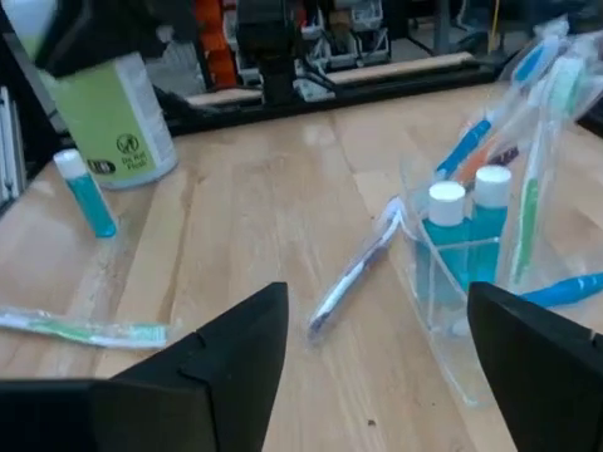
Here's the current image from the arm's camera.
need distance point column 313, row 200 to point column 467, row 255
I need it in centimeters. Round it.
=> 22 cm.
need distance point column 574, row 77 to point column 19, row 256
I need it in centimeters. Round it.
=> 50 cm.
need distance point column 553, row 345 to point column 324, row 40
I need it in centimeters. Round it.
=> 222 cm.
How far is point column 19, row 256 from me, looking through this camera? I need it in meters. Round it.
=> 0.44 m.
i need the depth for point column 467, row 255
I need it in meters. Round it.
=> 0.25 m.
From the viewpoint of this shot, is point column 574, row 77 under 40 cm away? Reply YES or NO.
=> YES.
